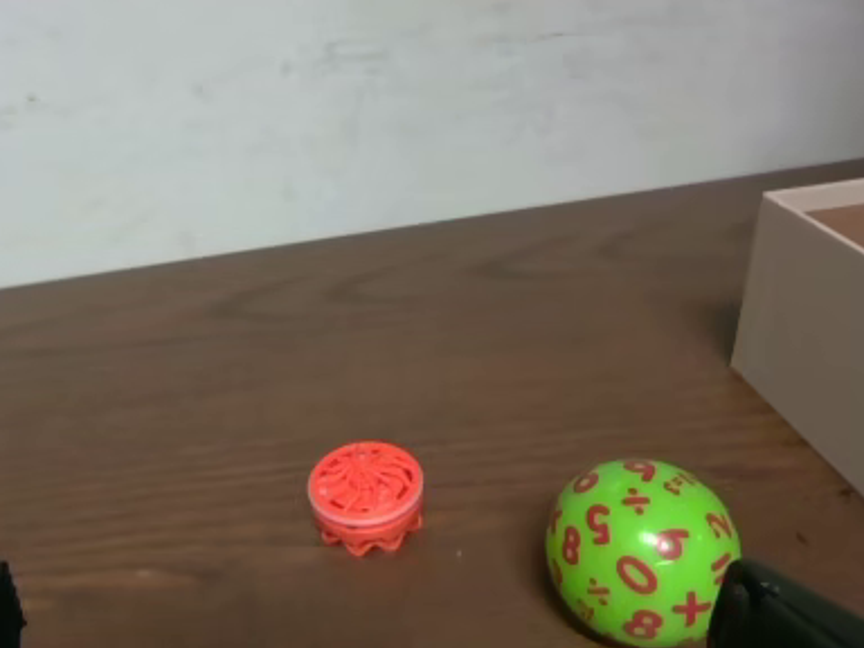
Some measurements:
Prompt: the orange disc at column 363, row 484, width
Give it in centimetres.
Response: I'd estimate 4.9 centimetres.

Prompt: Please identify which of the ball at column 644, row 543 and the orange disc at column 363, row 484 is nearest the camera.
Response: Pretty sure it's the ball.

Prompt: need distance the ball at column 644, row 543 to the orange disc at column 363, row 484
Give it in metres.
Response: Looks like 0.124 metres.

